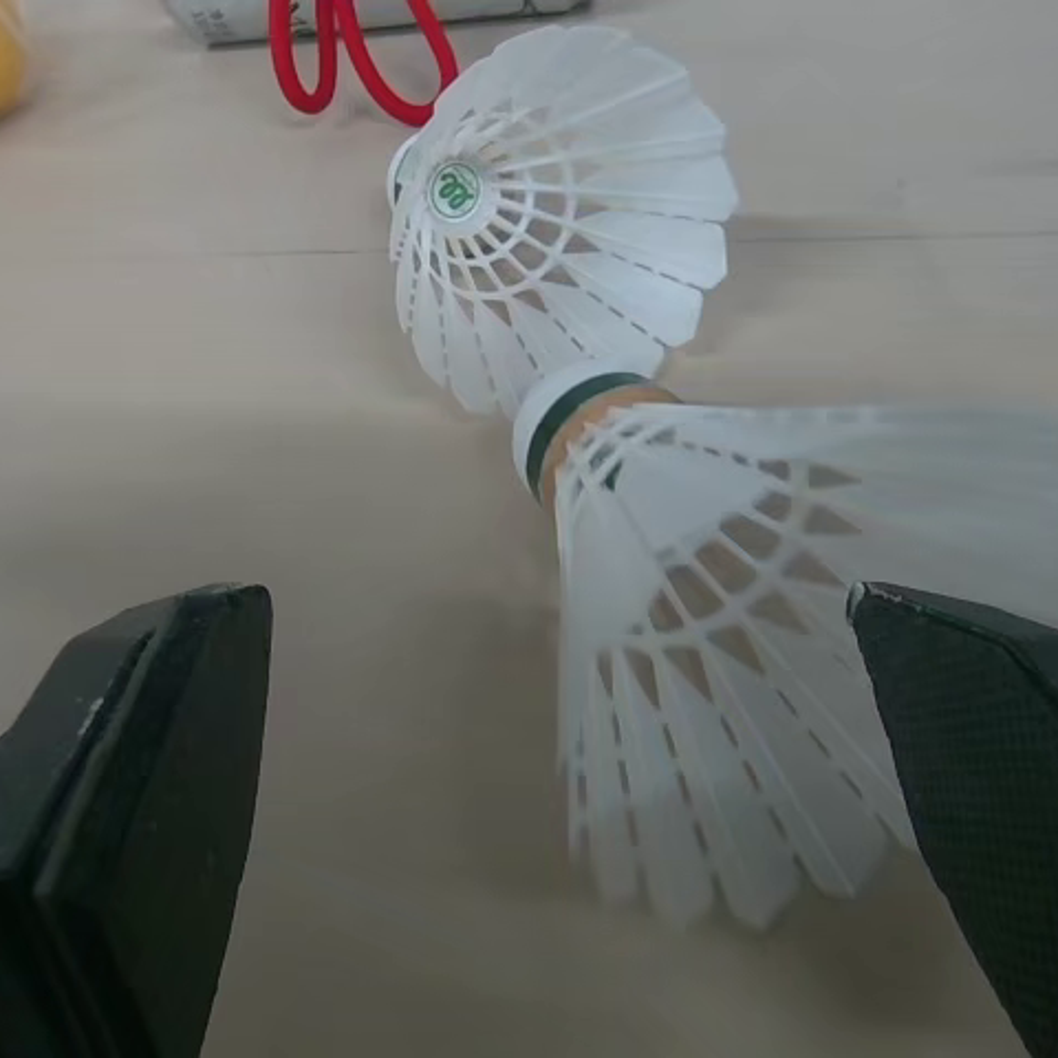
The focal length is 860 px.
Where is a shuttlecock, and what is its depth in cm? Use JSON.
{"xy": [565, 197], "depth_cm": 16.6}
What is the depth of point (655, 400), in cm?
13.5
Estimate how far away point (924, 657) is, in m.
0.085
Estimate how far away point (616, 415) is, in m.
0.130
